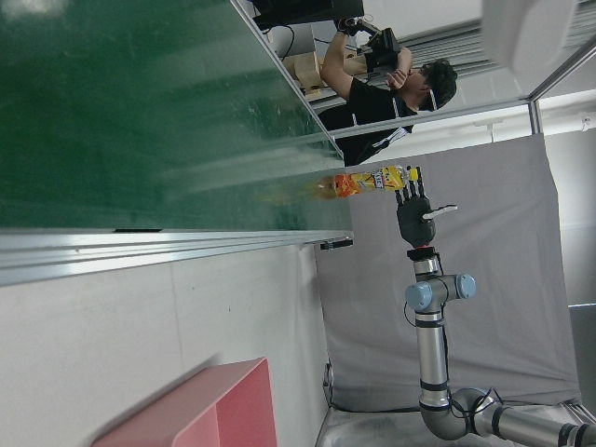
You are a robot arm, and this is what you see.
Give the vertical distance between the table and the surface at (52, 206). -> 0 millimetres
